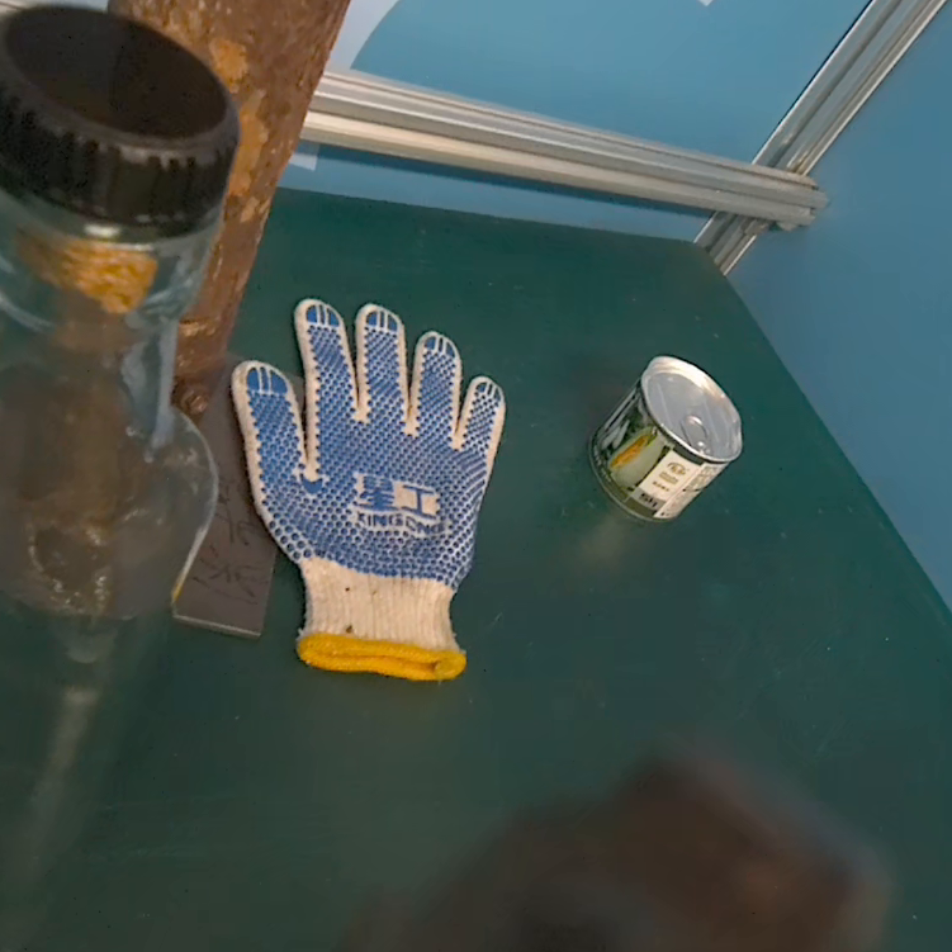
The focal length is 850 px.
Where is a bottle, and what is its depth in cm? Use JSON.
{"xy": [4, 548], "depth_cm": 13.0}
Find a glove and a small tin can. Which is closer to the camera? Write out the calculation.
Glove: pixel (366, 474), depth: about 41.1 cm
Small tin can: pixel (671, 436), depth: about 47.6 cm
Compare the depths: 41.1 < 47.6
Closer: glove
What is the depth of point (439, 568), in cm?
39.5
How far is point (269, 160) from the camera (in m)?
0.25
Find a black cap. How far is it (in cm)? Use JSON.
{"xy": [96, 141], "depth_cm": 8.8}
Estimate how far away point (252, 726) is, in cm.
32.7
